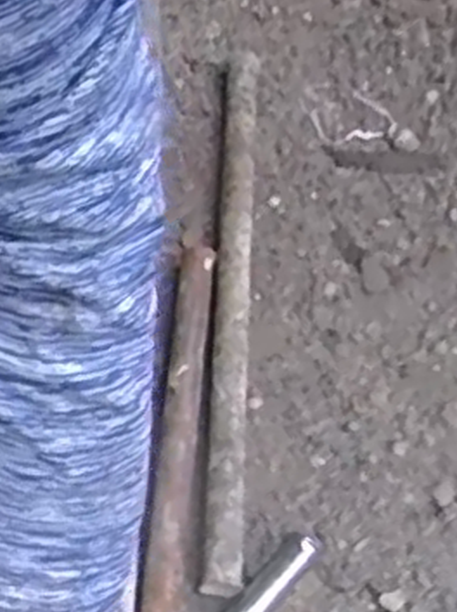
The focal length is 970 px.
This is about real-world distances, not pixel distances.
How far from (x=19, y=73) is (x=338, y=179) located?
45.5 cm

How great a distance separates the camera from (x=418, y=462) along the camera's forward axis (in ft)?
1.928

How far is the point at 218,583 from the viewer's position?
518mm

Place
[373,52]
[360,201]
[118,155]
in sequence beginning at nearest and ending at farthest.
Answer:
[118,155], [360,201], [373,52]

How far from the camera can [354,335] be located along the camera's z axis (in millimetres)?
629

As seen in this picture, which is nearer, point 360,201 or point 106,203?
point 106,203

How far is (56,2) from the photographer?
24.5cm

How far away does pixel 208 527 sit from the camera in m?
0.541

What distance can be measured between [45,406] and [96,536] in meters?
0.054

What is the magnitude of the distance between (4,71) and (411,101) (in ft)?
1.712

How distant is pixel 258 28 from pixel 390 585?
1.423 feet

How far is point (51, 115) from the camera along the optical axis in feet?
0.849

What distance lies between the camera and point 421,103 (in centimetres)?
73.2

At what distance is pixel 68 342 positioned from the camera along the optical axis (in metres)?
0.291

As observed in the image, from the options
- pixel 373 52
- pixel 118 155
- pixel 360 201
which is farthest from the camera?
pixel 373 52

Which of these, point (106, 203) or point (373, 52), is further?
point (373, 52)

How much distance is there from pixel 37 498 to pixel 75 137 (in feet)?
0.382

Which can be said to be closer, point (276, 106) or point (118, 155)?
point (118, 155)

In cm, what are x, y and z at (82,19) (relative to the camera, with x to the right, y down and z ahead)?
(-3.8, -7.3, 25.5)

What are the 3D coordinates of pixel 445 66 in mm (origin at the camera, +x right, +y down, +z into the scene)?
(157, -173, 745)

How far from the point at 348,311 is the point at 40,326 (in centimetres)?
36.8

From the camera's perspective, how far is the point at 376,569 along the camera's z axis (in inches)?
21.59

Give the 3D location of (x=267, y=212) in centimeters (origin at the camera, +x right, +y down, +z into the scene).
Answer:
(2.6, -6.3, 67.7)
